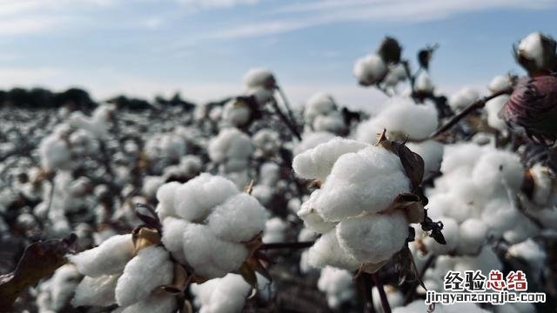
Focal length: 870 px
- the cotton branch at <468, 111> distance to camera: 0.72 metres
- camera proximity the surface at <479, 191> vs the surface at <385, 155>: the surface at <385, 155>
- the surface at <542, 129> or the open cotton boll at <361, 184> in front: the open cotton boll at <361, 184>
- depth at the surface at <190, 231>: 0.58 metres
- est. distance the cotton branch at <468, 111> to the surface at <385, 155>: 0.22 metres
